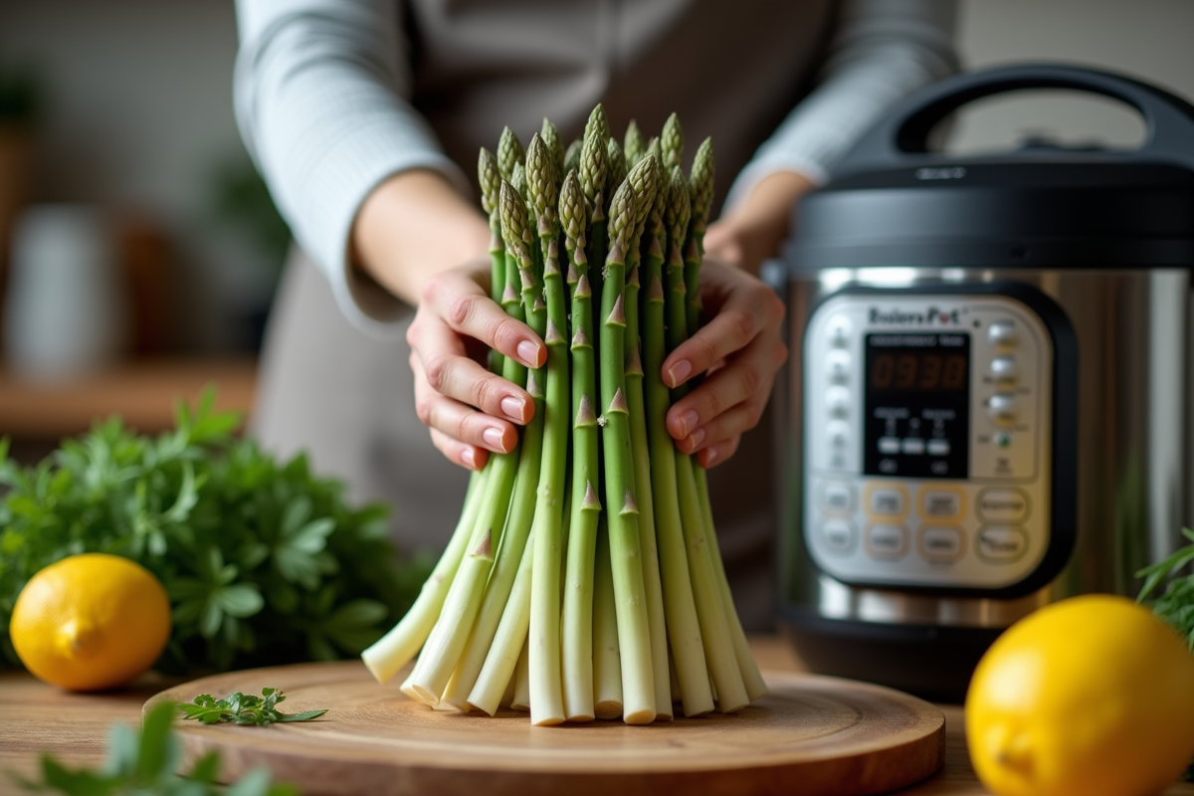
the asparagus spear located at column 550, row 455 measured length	22 cm
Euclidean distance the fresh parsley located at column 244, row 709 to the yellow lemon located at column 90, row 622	11 cm
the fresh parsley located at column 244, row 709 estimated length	5 cm
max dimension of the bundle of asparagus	24 cm
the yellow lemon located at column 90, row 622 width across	6 cm
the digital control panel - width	10 cm
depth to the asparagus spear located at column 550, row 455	77 cm
